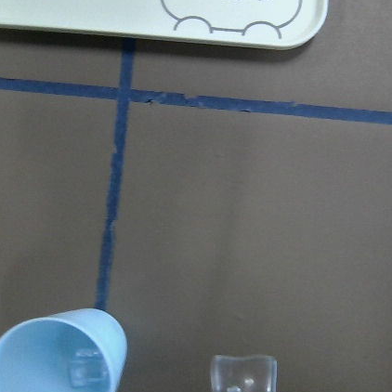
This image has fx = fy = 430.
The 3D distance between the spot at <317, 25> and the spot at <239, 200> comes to 5.9 in.
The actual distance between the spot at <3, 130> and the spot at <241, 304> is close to 9.2 in.
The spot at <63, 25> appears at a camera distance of 13.8 in.
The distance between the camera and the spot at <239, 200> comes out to 13.2 in.
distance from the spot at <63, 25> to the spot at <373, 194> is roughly 11.1 in
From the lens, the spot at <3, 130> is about 13.8 in away.
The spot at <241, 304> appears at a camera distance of 13.0 in.
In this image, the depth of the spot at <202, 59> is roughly 13.6 in.
